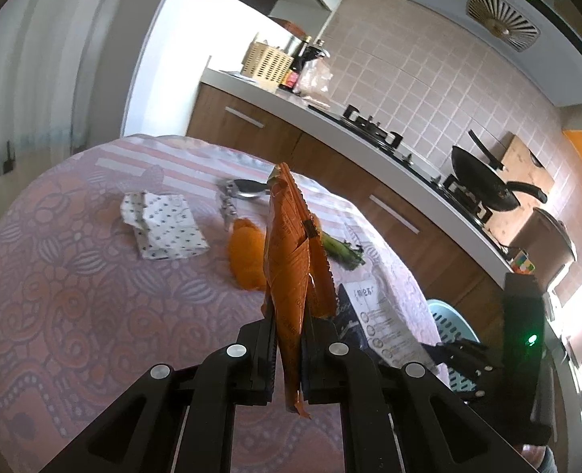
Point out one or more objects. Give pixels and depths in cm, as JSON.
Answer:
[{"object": "kitchen counter", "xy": [350, 138], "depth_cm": 52.1}, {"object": "orange snack wrapper", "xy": [289, 257], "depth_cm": 9.8}]

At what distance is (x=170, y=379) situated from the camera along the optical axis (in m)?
0.060

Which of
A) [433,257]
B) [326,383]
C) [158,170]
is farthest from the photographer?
[433,257]

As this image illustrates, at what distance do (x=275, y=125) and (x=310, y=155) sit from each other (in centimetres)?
12.4

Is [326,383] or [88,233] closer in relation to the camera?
[326,383]

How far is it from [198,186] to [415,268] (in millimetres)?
531

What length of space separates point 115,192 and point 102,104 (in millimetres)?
655

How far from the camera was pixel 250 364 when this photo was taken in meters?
0.074

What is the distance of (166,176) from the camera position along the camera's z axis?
272 millimetres

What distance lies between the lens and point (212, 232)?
24.7 cm

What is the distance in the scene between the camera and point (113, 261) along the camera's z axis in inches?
6.45

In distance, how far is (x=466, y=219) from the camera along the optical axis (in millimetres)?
519

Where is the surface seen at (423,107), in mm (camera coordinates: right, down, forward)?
(578, -563, 854)

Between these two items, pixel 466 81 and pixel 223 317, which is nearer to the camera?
pixel 223 317

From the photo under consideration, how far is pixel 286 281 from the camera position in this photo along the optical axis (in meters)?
0.095

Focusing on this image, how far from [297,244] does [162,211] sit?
0.563ft

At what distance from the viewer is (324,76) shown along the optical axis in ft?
3.090

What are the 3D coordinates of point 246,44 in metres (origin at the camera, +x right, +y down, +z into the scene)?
(-0.151, -0.667, 0.657)
